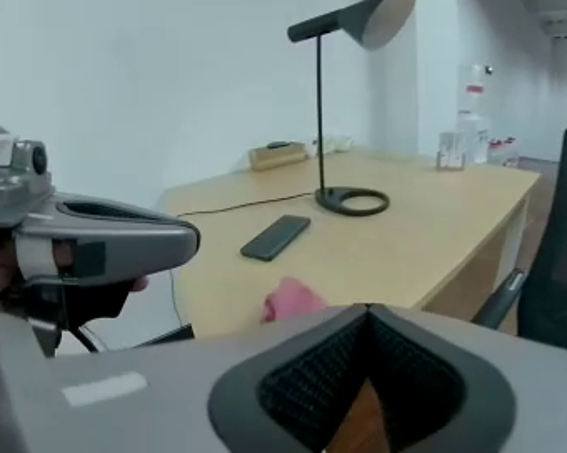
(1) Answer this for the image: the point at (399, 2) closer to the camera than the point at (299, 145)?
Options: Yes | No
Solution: Yes
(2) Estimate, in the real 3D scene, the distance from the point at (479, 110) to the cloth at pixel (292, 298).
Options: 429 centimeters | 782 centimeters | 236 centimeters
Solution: 236 centimeters
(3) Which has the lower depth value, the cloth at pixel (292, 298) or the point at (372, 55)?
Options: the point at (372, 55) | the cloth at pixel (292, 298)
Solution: the cloth at pixel (292, 298)
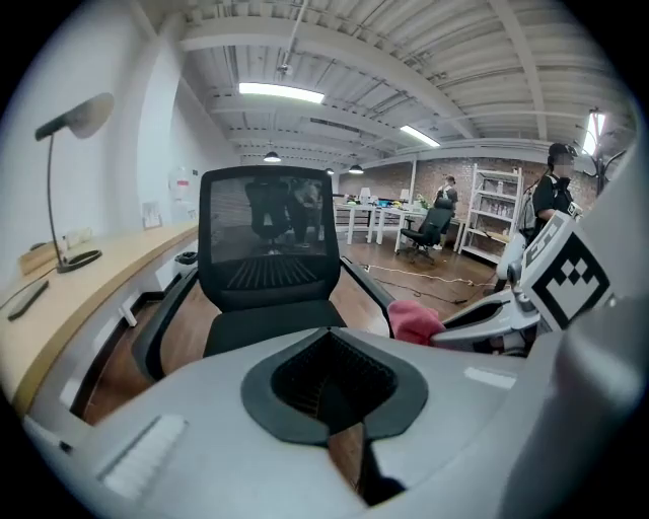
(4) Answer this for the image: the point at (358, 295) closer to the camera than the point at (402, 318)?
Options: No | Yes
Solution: No
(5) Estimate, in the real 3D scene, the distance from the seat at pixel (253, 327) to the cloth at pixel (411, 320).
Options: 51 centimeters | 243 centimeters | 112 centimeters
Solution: 51 centimeters
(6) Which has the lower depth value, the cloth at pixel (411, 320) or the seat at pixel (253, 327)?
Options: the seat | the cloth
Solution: the cloth
